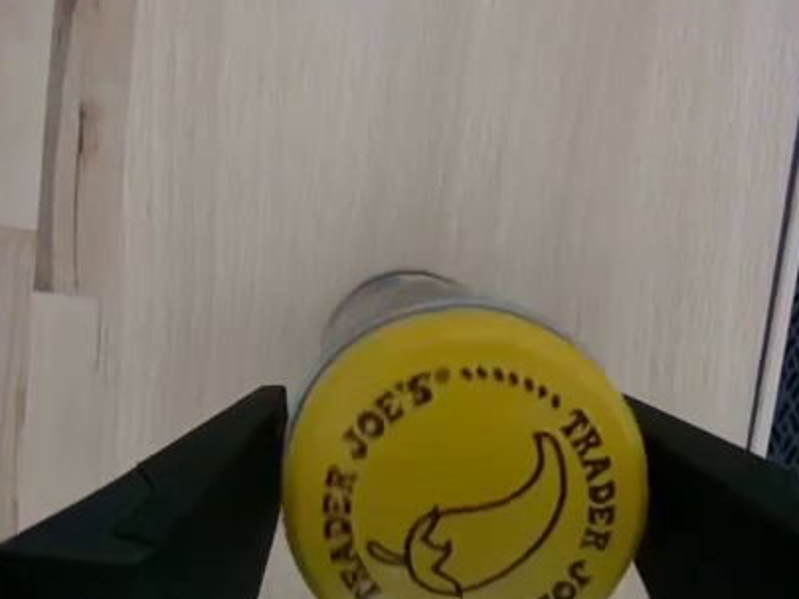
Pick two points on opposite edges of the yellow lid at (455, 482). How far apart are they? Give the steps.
Real size ≈ 4.4 cm
Opposite edges: (283, 482), (645, 482)
Size in pixels = 645 - 283 = 362 px
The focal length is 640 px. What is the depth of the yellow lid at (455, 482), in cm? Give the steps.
Distance = focal length * real size / size in pixels = 640 * 4.4 / 362 = 7.8 cm
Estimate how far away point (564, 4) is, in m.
0.187
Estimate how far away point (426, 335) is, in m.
0.076
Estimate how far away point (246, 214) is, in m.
0.186
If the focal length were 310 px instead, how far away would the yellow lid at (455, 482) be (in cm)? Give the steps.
Distance = focal length * real size / size in pixels = 310 * 4.4 / 362 = 3.8 cm
